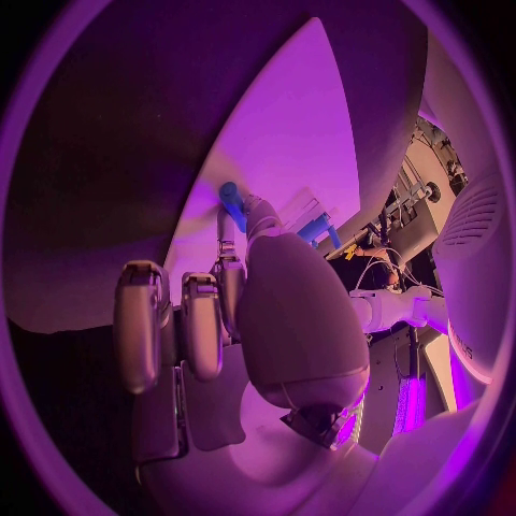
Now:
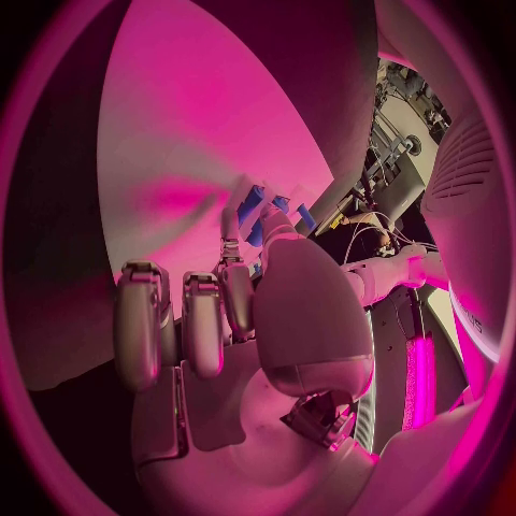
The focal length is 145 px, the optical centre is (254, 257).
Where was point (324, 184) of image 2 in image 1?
[352, 212]
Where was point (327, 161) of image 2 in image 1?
[360, 192]
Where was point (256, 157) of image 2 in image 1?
[319, 174]
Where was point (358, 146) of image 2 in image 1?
[387, 181]
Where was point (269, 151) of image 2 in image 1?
[329, 172]
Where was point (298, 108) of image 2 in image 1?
[356, 145]
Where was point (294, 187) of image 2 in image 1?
[332, 207]
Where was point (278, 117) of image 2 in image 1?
[343, 149]
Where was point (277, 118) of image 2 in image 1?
[342, 149]
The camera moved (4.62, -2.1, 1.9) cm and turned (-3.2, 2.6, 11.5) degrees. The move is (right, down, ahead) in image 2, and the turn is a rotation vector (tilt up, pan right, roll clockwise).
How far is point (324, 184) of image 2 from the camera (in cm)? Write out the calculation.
Same point in image 1: (352, 212)
Lens distortion: too large to triangulate
Depth ≈ 28.3 cm
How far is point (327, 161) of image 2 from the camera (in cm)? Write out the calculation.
Same point in image 1: (360, 192)
Lens distortion: too large to triangulate
Depth ≈ 21.0 cm
